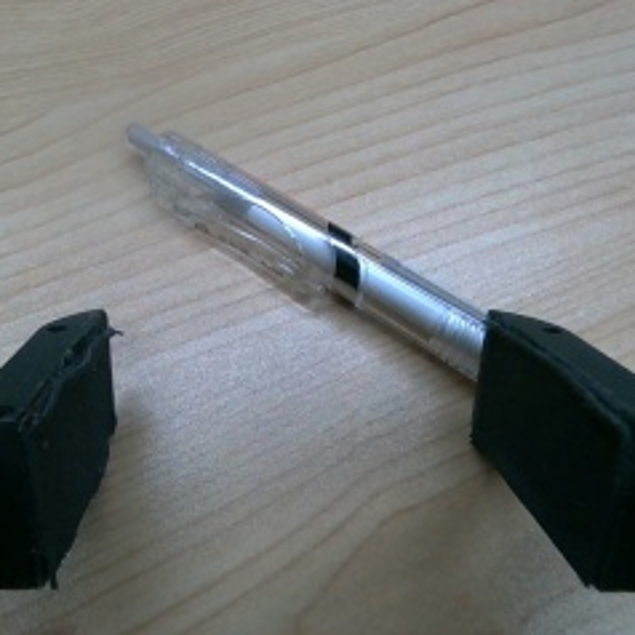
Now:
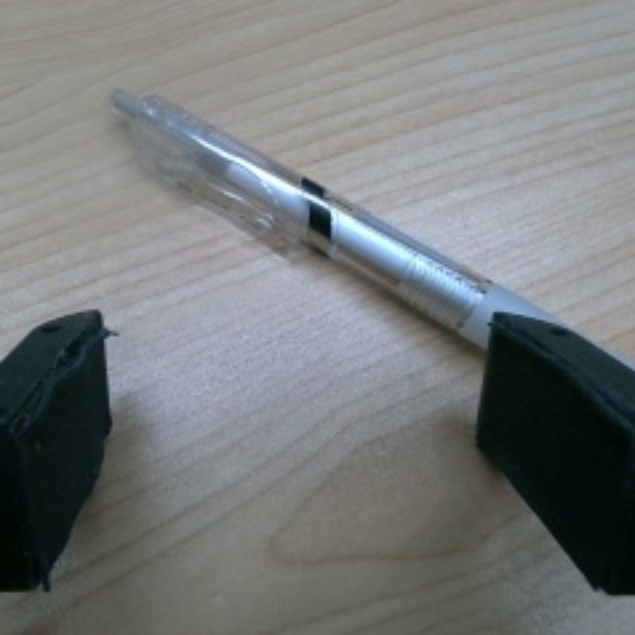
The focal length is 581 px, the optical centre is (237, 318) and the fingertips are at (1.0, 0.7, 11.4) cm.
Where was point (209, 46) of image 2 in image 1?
[226, 75]
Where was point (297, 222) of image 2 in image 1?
[322, 269]
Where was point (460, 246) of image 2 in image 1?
[491, 295]
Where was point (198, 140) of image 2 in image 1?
[218, 179]
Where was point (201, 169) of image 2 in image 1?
[220, 209]
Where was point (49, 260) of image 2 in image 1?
[60, 307]
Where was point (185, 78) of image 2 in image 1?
[202, 109]
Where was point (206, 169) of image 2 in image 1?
[225, 210]
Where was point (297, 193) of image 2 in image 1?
[322, 238]
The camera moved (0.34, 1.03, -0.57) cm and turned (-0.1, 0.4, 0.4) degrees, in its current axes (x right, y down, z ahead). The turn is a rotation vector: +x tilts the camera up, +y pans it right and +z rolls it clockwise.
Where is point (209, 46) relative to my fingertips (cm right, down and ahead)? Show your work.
In image 1: (226, 75)
Lens distortion: small
With the camera's turn undone = (226, 75) rotated by (0.1, -0.4, -0.4) degrees = (220, 74)
Disparity in y = 74 − 46 = 28 px
Pixels from centre = 74 − 318 = -244 px
Depth = (focal length × move down − pixels from centre × move ahead) ÷ disparity = (581 × 1.03 − (-244) × (-0.57)) ÷ 28 = (598.43 − 139.08) ÷ 28 = 459.35 ÷ 28 = 16.4 cm
Right of the camera = (x − centre x) × depth ÷ focal length = (209 − 237) × 16.4 ÷ 581 = -0.8 cm
Down from the camera = (y − centre y) × depth ÷ focal length = (46 − 318) × 16.4 ÷ 581 = -7.7 cm
Offset = (right, down, depth) − fingertips = (-0.8, -7.7, 16.4) − (1.0, 0.7, 11.4) = (-1.8, -8.4, 5.0) cm
Between the fingers? no
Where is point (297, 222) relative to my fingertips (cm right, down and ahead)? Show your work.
In image 1: (322, 269)
Lens distortion: small
With the camera's turn undone = (322, 269) rotated by (0.1, -0.4, -0.4) degrees = (318, 267)
Disparity in y = 267 − 222 = 45 px
Pixels from centre = 267 − 318 = -51 px
Depth = (focal length × move down − pixels from centre × move ahead) ÷ disparity = (581 × 1.03 − (-51) × (-0.57)) ÷ 45 = (598.43 − 29.07) ÷ 45 = 569.36 ÷ 45 = 12.7 cm
Right of the camera = (x − centre x) × depth ÷ focal length = (297 − 237) × 12.7 ÷ 581 = 1.3 cm
Down from the camera = (y − centre y) × depth ÷ focal length = (222 − 318) × 12.7 ÷ 581 = -2.1 cm
Offset = (right, down, depth) − fingertips = (1.3, -2.1, 12.7) − (1.0, 0.7, 11.4) = (0.3, -2.8, 1.3) cm
Between the fingers? no
